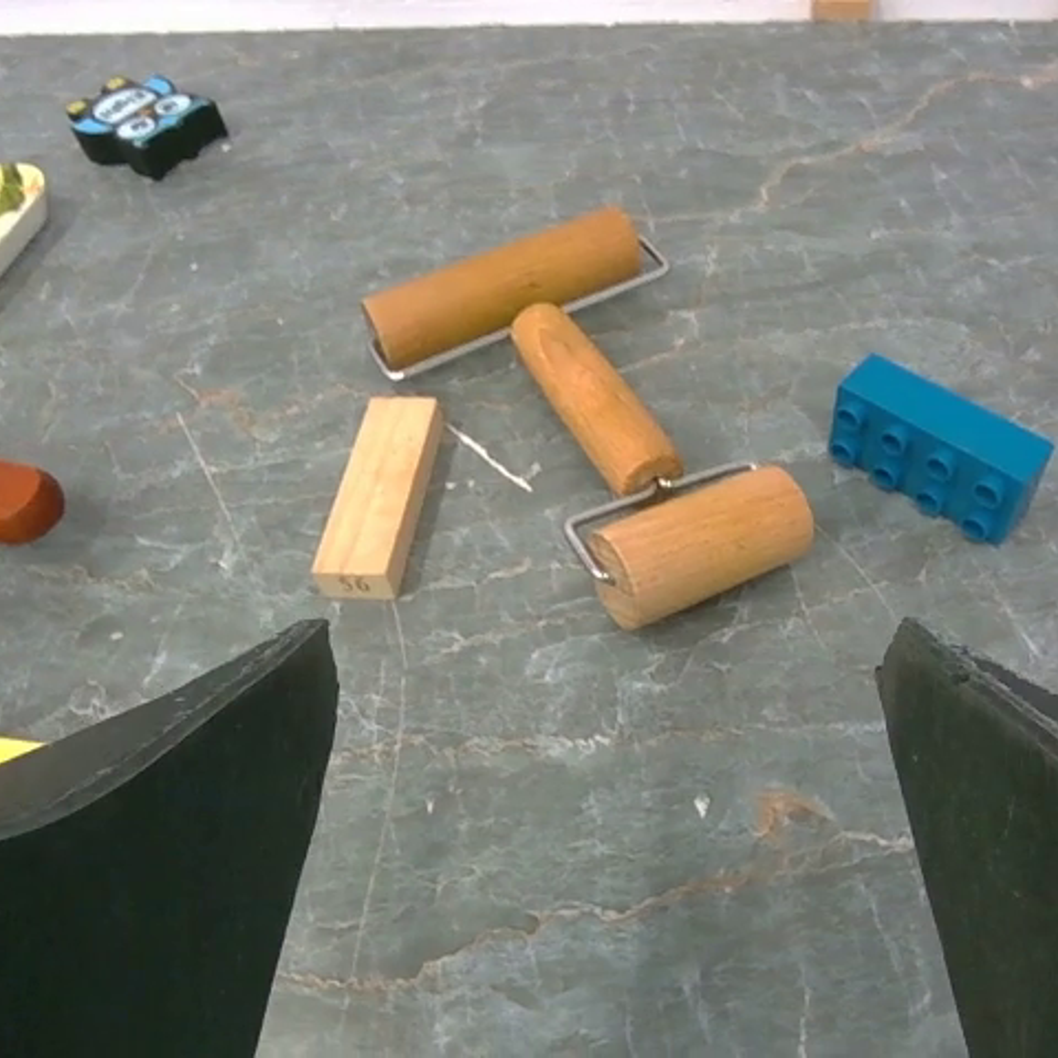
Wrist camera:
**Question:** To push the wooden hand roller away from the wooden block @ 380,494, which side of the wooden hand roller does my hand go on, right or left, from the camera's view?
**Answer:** left

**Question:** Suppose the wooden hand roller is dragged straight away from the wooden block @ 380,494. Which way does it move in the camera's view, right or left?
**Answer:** right

